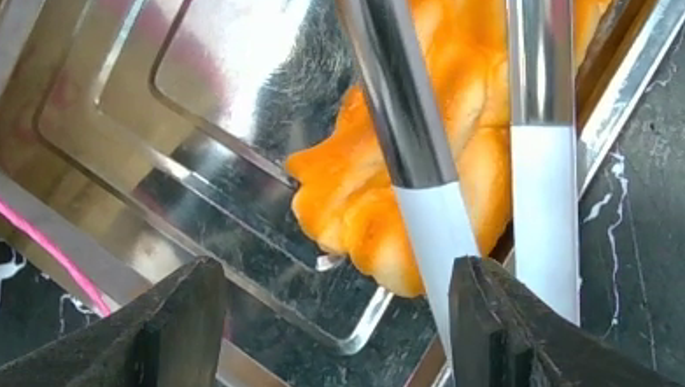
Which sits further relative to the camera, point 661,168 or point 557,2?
point 661,168

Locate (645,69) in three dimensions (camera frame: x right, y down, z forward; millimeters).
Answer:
(96, -39, 235)

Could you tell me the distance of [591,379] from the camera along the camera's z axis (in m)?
0.08

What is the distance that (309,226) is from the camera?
0.839 feet

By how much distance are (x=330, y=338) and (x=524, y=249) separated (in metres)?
0.09

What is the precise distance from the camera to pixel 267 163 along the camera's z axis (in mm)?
292

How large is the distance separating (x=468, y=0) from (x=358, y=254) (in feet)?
0.29

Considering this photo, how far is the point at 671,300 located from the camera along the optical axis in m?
0.24

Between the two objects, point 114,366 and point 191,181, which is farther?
point 191,181

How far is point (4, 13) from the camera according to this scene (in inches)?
13.01

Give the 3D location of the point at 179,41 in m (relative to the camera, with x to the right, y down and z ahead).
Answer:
(-0.065, -0.061, 0.307)

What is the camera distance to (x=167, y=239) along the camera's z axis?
308mm

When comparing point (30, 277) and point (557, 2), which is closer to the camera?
point (557, 2)

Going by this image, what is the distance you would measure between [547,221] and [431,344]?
7.1 centimetres

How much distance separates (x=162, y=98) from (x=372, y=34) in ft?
0.47

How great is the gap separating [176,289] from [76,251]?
8.38 inches

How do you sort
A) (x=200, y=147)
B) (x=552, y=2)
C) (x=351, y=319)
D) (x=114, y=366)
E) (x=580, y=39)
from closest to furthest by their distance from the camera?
(x=114, y=366) < (x=552, y=2) < (x=580, y=39) < (x=351, y=319) < (x=200, y=147)

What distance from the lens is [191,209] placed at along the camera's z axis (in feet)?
1.00

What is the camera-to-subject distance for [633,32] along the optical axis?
23.8cm

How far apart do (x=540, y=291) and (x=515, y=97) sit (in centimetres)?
5.7

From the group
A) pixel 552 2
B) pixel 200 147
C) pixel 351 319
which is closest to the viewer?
pixel 552 2

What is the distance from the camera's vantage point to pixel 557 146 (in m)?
0.21

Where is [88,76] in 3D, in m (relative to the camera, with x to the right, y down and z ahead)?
(-0.107, -0.049, 0.324)
